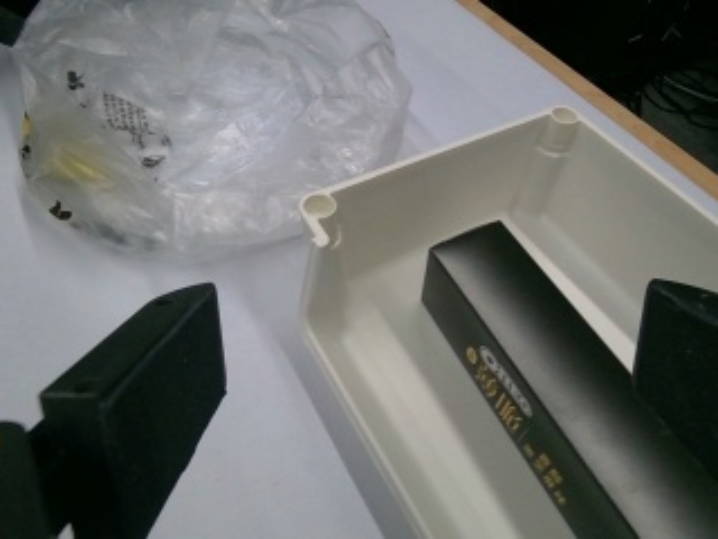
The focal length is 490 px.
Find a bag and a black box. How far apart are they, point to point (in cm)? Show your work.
Bag: pixel (212, 106), depth ≈ 41.3 cm
Black box: pixel (629, 488), depth ≈ 20.0 cm
Offset in the image plane ≈ 33.7 cm
Depth offset = 41.3 - 20.0 = 21.3 cm
Distance = sqrt(offset in the image plane^2 + depth offset^2) = sqrt(33.7^2 + 21.3^2) = 39.9 cm
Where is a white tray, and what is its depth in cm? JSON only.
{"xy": [615, 230], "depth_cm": 31.3}
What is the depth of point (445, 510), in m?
0.24
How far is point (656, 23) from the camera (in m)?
1.59
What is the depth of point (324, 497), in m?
0.24
